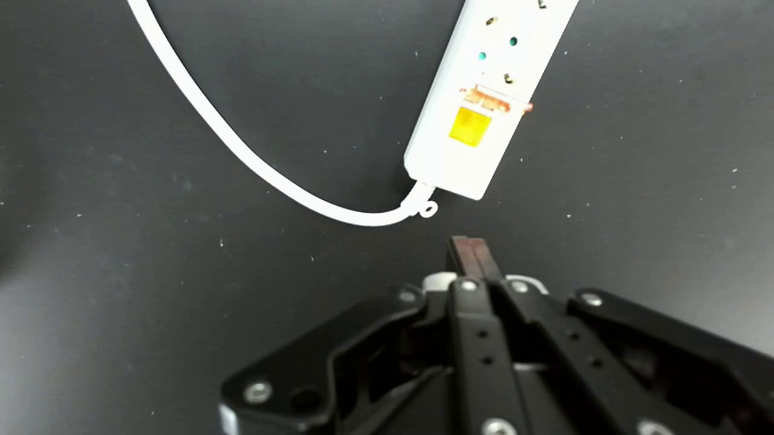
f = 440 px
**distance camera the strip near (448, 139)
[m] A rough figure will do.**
0.26 m

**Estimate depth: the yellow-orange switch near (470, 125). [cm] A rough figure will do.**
26 cm

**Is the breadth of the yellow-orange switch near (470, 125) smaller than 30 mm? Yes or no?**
yes

